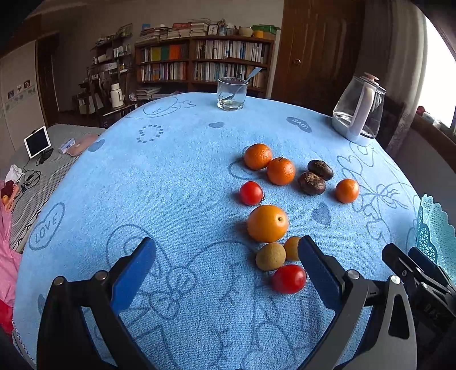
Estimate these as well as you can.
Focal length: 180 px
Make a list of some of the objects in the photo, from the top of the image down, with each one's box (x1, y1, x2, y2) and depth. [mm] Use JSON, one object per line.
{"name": "wooden bookshelf", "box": [135, 35, 274, 98], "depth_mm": 1666}
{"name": "glass kettle", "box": [332, 73, 386, 146], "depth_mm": 299}
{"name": "clear drinking glass", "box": [217, 77, 248, 111], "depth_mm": 381}
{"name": "orange fruit", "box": [244, 143, 272, 170], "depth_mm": 232}
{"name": "orange fruit", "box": [267, 157, 296, 186], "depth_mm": 217}
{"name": "dark brown mushroom", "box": [308, 160, 333, 180], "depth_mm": 227}
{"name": "dark brown mushroom", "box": [298, 171, 326, 195], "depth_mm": 210}
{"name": "orange fruit", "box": [335, 178, 359, 204], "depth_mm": 203}
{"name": "red tomato", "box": [239, 181, 264, 206], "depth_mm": 191}
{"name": "orange fruit", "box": [247, 205, 289, 243], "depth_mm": 147}
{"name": "red tomato", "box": [272, 264, 306, 294], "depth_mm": 123}

